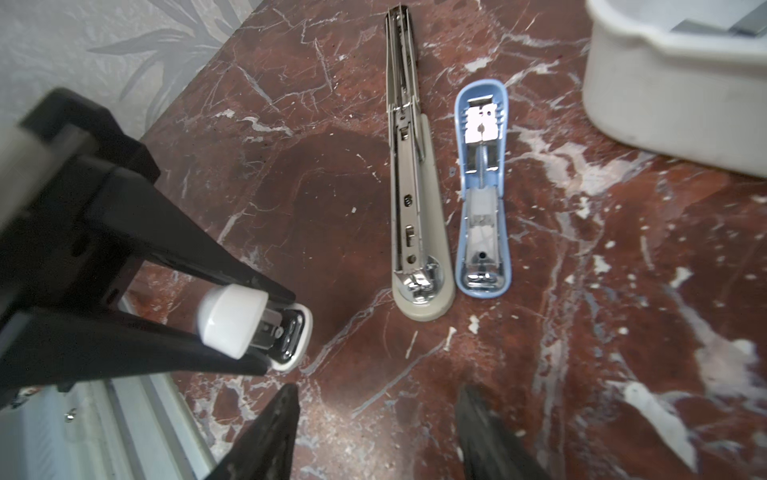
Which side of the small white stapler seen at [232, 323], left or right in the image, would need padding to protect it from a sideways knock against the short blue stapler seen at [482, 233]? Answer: right
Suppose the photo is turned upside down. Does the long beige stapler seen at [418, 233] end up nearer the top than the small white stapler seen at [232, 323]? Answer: no
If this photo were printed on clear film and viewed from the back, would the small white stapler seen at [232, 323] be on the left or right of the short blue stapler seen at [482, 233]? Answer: right
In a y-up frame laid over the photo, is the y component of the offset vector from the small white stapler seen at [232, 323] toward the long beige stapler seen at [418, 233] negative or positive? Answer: positive
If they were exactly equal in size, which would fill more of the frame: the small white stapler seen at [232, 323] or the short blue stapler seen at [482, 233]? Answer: the small white stapler
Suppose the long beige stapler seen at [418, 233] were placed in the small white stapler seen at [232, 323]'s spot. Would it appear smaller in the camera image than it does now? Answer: no
